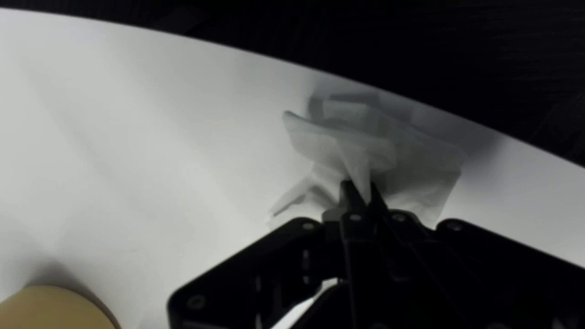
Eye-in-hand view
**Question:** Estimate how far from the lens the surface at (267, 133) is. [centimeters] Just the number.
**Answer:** 17.4

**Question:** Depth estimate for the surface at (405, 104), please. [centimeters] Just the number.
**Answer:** 16.0

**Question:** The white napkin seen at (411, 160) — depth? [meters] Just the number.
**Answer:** 0.165

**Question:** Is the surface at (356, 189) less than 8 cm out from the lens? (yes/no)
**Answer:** No

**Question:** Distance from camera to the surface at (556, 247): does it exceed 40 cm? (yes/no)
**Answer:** No

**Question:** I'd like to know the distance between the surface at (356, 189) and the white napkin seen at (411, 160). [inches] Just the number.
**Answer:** 1.3

